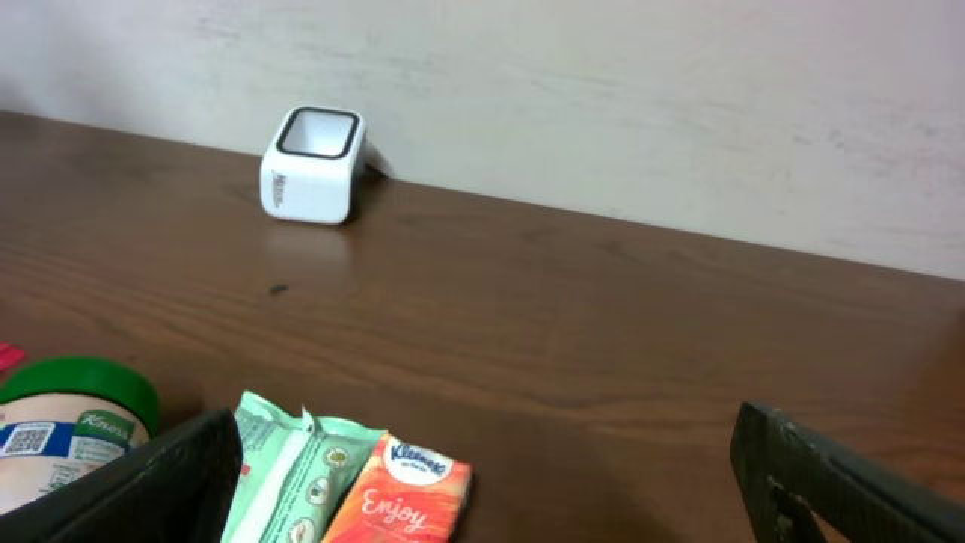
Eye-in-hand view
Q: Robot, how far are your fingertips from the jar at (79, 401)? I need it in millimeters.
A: 207mm
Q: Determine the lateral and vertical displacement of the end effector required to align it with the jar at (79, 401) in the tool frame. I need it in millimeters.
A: 172mm left, 67mm down
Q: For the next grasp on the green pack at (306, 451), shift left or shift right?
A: left
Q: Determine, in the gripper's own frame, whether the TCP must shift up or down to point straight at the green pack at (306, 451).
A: down
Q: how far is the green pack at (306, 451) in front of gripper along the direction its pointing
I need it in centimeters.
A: 10.8cm
